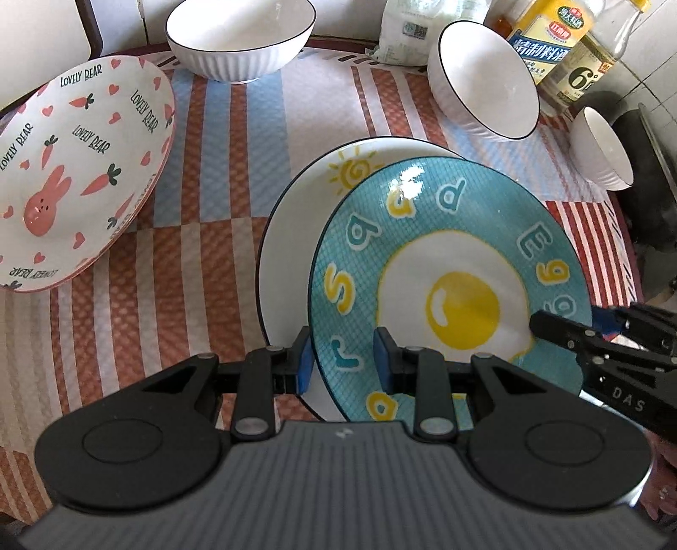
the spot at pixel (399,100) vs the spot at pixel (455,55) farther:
the spot at pixel (399,100)
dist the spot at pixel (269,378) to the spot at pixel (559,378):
17.7 centimetres
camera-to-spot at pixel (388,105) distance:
24.9 centimetres
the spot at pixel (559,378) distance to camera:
15.3 centimetres
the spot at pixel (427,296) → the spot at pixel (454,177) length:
7.8 centimetres
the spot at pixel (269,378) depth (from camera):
8.1 centimetres
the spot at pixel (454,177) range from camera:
18.7 centimetres
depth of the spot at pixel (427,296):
18.6 centimetres
